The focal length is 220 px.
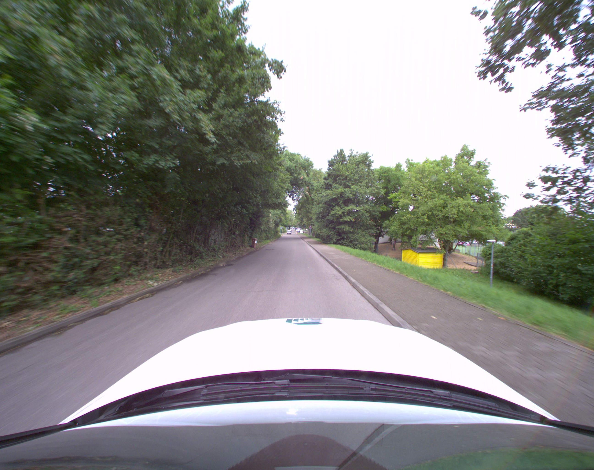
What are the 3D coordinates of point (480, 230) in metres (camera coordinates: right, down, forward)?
(19.42, -0.36, 24.08)

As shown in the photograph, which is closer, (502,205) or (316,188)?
(502,205)

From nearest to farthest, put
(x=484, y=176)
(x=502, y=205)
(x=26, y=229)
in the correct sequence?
(x=26, y=229), (x=502, y=205), (x=484, y=176)

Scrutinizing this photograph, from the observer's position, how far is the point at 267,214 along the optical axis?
2481 cm

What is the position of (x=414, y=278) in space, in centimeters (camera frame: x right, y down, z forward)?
(359, 138, 706)

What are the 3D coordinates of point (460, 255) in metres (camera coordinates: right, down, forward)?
(23.49, 3.15, 32.74)

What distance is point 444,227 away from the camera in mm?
23890

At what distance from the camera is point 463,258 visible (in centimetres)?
3079

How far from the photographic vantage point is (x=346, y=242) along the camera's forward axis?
26897 mm

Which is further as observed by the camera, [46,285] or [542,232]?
[542,232]

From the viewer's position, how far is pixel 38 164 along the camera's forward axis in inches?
145

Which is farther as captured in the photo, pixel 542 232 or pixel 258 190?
pixel 542 232

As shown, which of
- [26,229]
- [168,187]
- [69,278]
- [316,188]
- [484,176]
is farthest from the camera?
[316,188]

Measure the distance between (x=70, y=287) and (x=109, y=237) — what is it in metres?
1.34

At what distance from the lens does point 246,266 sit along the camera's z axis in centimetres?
1058

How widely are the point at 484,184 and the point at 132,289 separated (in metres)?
30.3

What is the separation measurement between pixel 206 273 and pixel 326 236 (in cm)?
2034

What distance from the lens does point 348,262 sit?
10.9 m

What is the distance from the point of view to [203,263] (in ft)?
32.8

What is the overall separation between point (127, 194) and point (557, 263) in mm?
22235

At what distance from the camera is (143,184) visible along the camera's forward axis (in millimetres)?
6347

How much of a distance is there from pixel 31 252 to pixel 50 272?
21.0 inches

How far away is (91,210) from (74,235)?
0.74m
